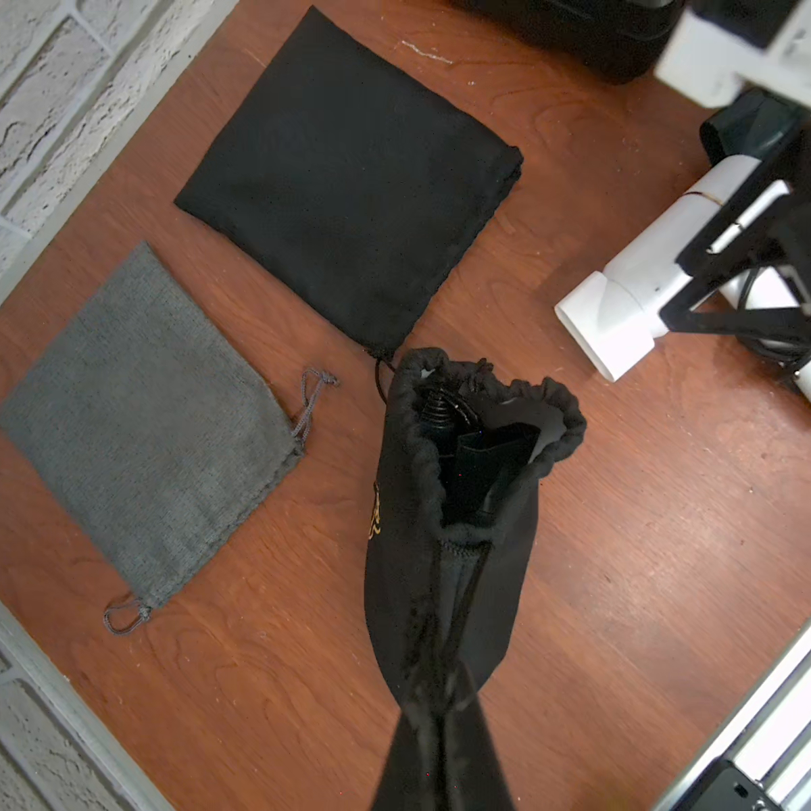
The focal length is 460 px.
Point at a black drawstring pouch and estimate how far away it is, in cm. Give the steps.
Position in the image: (352, 178)
Endpoints: (240, 107), (458, 261)
Size in pixels = √((458 - 240)² + (261 - 107)²) = 267 px
Actual size ≈ 24.3 cm
Depth = focal length · actual size / size in pixels = 460 · 24.3 / 267 = 41.9 cm
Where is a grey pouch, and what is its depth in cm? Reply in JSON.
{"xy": [149, 426], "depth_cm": 40.3}
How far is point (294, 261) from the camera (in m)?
0.391
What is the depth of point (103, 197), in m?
0.437
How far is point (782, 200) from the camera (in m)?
0.197
